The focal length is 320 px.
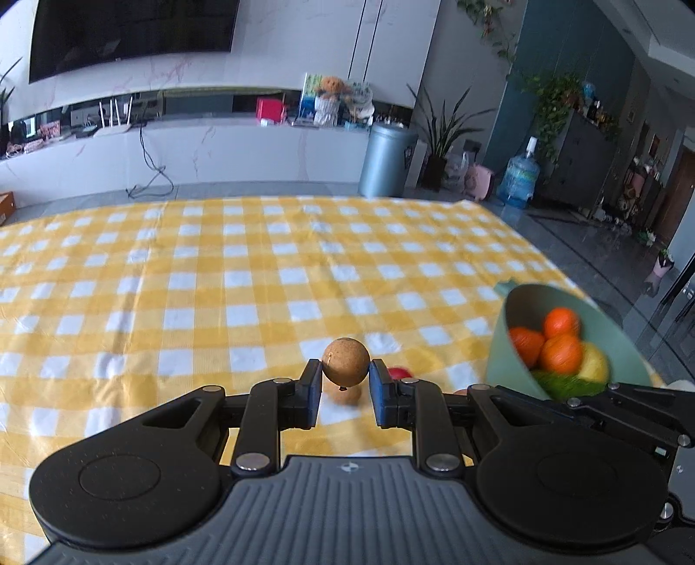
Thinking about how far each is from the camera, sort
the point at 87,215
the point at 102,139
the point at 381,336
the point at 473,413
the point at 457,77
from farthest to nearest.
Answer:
1. the point at 457,77
2. the point at 102,139
3. the point at 87,215
4. the point at 381,336
5. the point at 473,413

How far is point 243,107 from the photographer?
155.1 centimetres

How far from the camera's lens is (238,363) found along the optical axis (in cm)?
25.2

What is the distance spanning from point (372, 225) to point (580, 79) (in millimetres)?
3153

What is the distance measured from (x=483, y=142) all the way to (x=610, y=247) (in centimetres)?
159.0

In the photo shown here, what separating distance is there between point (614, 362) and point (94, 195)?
1.95 meters

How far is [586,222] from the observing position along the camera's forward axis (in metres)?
2.69

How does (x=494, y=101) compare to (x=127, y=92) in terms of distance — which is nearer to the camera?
(x=127, y=92)

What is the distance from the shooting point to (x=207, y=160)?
141.8cm

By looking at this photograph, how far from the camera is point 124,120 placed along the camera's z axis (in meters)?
1.23

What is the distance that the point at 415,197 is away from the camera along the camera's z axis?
72.19 inches

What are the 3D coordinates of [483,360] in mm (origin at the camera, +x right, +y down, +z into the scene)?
(136, 71, 305)

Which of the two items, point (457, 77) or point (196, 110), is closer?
point (196, 110)

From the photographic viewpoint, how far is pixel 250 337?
0.28 metres

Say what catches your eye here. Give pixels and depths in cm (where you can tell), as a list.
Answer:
- red fruit (400, 373)
- speckled tan longan (345, 362): 15.0 cm
- yellow-and-white checked cloth (226, 278): 33.4 cm

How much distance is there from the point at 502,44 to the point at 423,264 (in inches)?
94.20

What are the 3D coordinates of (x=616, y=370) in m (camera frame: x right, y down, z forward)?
(0.290, 0.087, 0.254)

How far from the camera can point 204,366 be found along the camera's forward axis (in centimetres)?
24.1
